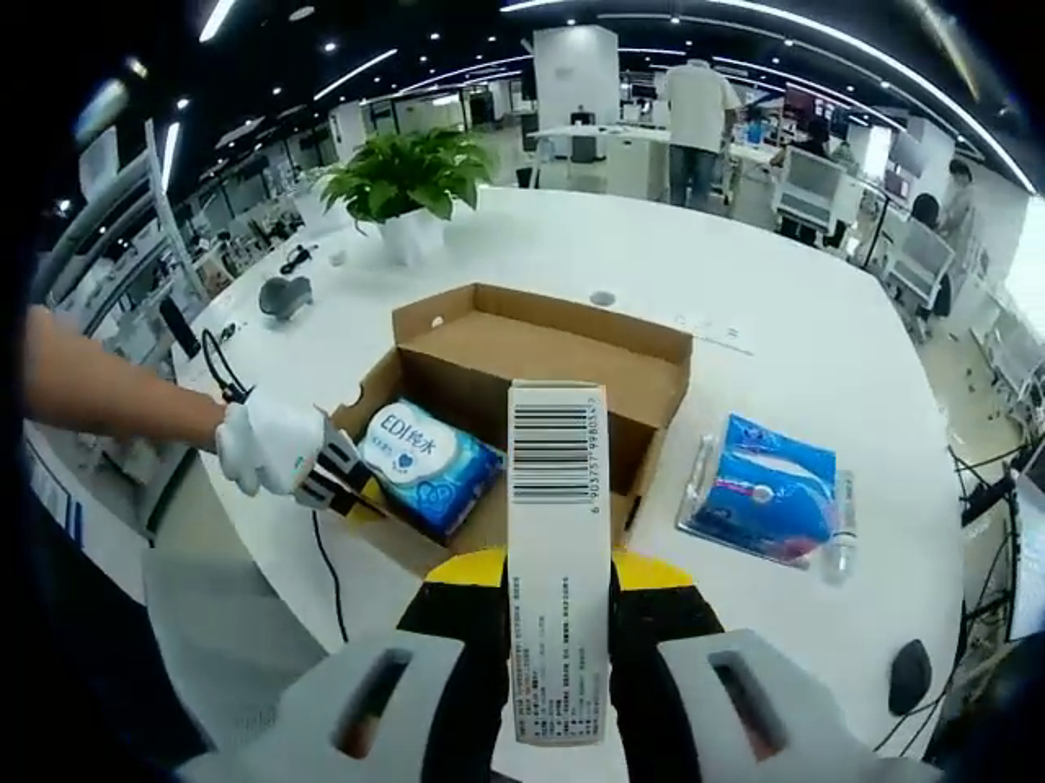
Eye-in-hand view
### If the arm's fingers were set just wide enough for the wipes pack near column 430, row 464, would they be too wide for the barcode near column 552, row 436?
yes

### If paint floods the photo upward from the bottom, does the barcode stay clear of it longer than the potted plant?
no

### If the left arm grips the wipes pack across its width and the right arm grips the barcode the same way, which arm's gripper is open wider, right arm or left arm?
left arm

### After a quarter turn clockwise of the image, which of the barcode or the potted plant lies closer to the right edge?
the potted plant

